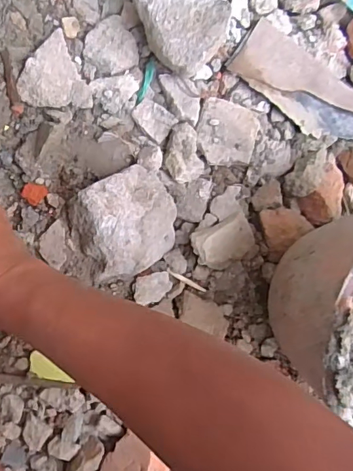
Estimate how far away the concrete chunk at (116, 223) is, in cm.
51.6
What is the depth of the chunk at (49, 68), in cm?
52.2
